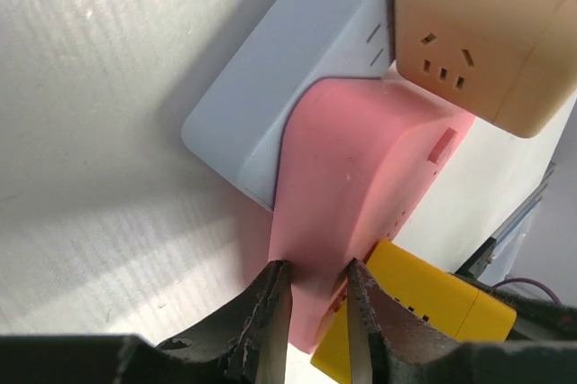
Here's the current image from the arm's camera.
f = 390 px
I need to line up with the plug located at <421, 302>. How far sideways? I need it in millimetres. Just the number. Positive means right. It may not be in the frame, in which case answer missing. -> 39
What distance is the beige block from the robot's fingertips? I need it in millimetres. Just the number. It may not be in the frame, in which case answer missing. -> 92
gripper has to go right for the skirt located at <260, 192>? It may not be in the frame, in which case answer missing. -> missing
What's the depth to the pale blue-grey block located at <276, 100>? I need it in millimetres. Just the number. It may not be in the frame, in which case answer missing. -> 109
